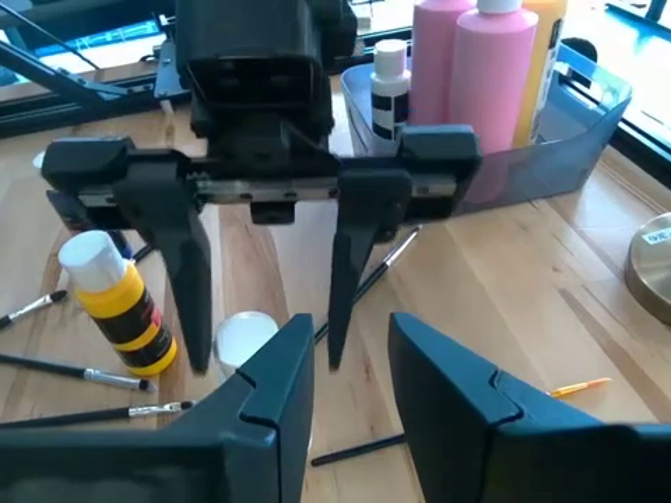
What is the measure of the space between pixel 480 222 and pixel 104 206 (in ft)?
0.892

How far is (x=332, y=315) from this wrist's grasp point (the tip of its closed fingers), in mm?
67

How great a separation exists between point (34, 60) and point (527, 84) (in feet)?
1.708

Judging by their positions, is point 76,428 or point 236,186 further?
point 76,428

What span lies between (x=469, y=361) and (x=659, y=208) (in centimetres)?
36.2

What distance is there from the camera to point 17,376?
288 mm

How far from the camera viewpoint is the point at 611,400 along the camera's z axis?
251 millimetres

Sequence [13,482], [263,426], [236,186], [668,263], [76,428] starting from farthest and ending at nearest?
[668,263], [76,428], [236,186], [263,426], [13,482]

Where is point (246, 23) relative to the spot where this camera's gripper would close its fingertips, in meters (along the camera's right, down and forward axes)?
(-0.034, -0.092, 0.035)

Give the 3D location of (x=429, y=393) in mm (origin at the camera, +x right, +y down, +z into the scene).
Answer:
(16, 25, 80)

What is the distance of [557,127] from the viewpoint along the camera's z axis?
0.429 meters

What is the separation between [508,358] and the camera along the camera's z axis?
27.4 centimetres

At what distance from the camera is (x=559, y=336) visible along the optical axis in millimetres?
283

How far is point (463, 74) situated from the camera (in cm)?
30.9

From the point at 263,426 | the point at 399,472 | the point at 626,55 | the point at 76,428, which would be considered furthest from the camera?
the point at 626,55

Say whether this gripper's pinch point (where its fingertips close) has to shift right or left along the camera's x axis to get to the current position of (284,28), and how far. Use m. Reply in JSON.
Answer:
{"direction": "left", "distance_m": 0.022}

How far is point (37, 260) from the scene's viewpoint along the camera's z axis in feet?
1.213

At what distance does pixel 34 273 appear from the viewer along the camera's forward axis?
0.359 metres

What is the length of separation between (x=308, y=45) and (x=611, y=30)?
3214 millimetres

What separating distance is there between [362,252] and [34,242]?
34.6 cm

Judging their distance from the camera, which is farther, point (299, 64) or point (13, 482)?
point (299, 64)

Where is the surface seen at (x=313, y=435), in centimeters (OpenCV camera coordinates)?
(-1.2, 10.1, 24.8)

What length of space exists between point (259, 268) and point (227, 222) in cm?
6.8

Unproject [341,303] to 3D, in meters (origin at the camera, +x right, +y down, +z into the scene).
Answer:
(0.002, 0.020, 0.177)

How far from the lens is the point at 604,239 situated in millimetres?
338

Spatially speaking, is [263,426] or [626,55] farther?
[626,55]

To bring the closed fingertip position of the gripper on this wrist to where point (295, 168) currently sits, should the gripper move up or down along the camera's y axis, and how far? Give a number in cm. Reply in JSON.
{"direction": "up", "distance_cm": 5.5}
